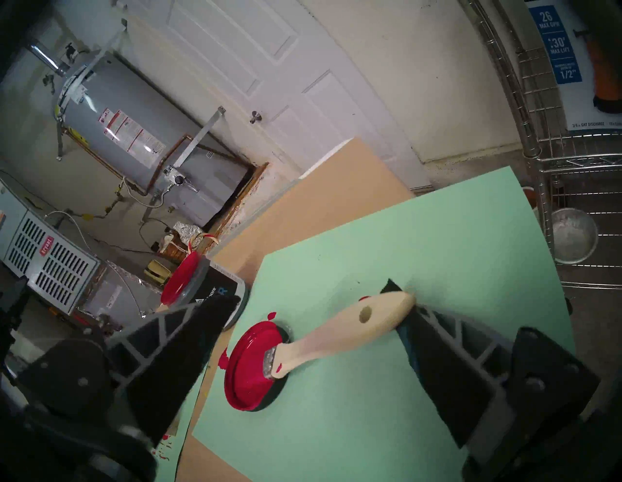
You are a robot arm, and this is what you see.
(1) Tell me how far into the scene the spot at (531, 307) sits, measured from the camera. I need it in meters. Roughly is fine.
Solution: The depth is 0.09 meters.
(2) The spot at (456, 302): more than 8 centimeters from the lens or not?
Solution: yes
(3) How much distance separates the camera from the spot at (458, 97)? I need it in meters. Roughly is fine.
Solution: Depth: 0.73 meters.
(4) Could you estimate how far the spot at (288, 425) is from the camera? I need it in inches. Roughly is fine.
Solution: Somewhere near 5 inches.
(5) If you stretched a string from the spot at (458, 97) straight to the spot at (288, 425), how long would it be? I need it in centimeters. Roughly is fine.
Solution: Approximately 100 centimeters.
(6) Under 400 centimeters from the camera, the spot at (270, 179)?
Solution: yes
